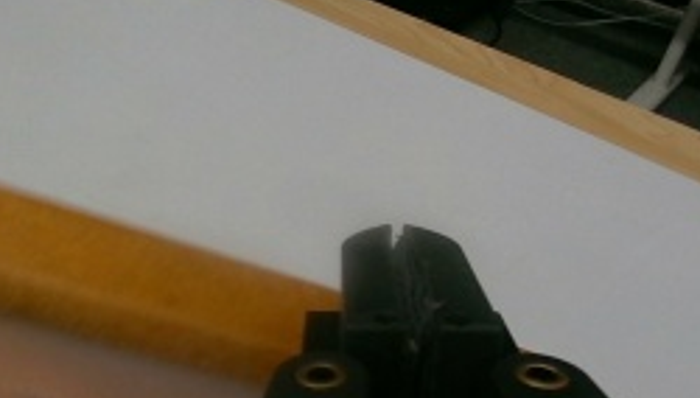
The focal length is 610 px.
(1) How far is pixel 110,214 from me, looking through this camera?
Solution: 309 mm
(2) Give the depth of pixel 166,96 relative to the camera.
Solution: 393 mm
(3) checking depth order, pixel 163,152 or pixel 54,337 nearer the camera?
Solution: Pixel 54,337
(4) distance from camera to pixel 555,346?
Solution: 267 mm
(5) How far apart, point to point, are pixel 54,337 and pixel 555,346?
Solution: 220 mm
(6) Pixel 502,225 and pixel 138,295: which is further from the camera?
Solution: Pixel 502,225
